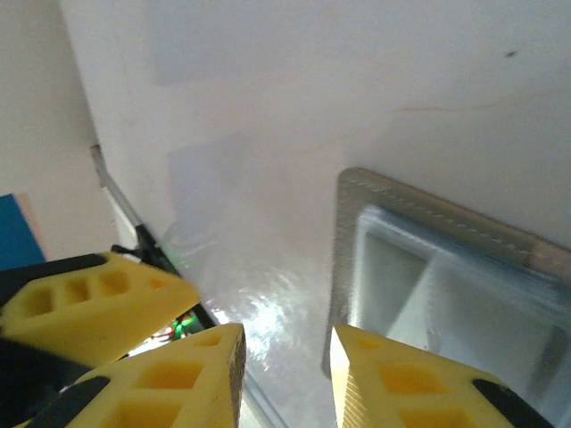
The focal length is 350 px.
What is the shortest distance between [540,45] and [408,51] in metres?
0.029

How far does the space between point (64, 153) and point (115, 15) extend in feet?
1.161

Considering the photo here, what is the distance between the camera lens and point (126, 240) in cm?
58.3

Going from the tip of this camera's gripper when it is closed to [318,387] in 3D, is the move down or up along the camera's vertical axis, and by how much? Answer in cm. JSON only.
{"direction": "down", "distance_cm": 6.4}

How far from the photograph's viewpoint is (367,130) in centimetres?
10.8

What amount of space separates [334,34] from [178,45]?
0.394 ft

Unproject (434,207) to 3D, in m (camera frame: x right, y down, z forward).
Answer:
(0.042, -0.002, 0.098)

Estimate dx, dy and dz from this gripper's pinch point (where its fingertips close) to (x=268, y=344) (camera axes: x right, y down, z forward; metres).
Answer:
(-0.011, 0.056, 0.145)

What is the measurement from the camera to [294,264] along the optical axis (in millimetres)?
172

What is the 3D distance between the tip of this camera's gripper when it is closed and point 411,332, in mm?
51

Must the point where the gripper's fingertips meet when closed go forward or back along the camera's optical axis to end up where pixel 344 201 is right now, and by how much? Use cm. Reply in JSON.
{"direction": "forward", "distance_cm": 3.3}

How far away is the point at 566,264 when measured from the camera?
76 millimetres

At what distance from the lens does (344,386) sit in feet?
0.248

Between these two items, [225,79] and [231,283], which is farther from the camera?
[231,283]

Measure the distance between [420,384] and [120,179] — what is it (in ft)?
1.610

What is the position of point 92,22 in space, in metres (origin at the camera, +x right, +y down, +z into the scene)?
(-0.179, -0.179, 0.324)

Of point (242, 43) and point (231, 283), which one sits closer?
point (242, 43)

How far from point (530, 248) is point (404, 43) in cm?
5.8

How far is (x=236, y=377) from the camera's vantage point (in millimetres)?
83

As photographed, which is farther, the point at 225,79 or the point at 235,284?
the point at 235,284

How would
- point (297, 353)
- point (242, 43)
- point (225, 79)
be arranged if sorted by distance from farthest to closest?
1. point (297, 353)
2. point (225, 79)
3. point (242, 43)

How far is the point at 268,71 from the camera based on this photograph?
137 millimetres

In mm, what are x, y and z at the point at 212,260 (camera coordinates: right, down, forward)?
(-56, 37, 276)

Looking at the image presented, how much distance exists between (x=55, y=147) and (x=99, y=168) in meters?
0.066

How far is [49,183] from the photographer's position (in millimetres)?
549

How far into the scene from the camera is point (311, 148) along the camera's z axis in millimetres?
131

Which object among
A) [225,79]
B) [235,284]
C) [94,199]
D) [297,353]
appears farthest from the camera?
[94,199]
